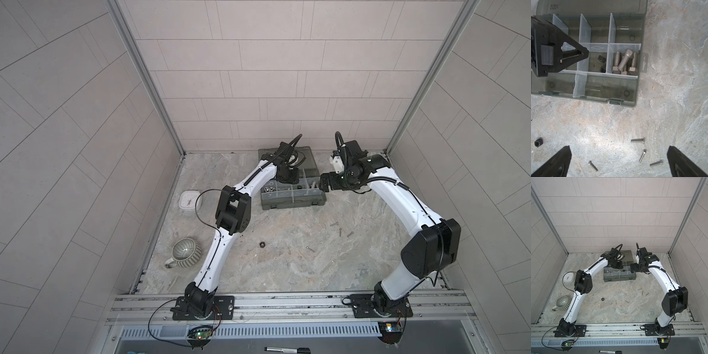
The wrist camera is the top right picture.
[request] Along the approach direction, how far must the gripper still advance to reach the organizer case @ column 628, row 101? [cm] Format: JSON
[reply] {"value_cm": 18}
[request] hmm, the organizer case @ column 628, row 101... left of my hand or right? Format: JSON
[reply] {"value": "right"}
